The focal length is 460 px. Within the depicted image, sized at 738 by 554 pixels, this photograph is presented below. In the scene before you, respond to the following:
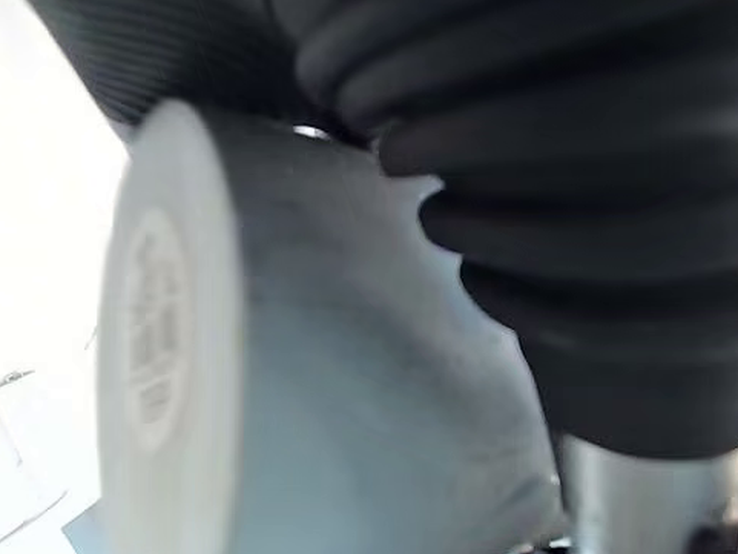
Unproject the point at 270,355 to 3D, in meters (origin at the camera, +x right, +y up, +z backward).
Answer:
(-0.014, -0.011, -0.068)

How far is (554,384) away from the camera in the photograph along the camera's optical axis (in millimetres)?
74

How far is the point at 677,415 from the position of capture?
0.065 meters

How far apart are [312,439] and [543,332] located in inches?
1.46

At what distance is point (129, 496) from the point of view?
0.085 m

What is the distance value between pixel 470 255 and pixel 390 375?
0.92 inches

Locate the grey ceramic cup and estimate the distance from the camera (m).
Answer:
[312, 390], 0.070 m

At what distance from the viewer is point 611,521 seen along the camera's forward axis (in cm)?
7.9

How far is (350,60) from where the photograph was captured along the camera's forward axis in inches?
2.46

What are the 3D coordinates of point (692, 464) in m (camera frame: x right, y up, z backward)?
(0.047, -0.027, -0.069)

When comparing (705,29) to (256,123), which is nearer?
(705,29)

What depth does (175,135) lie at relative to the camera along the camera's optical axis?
79mm

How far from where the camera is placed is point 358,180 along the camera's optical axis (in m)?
0.082

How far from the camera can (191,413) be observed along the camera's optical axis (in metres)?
0.072

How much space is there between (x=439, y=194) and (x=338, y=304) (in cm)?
2.3

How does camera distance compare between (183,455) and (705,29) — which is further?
(183,455)

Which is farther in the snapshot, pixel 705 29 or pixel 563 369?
pixel 563 369

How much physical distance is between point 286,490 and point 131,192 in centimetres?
6.4
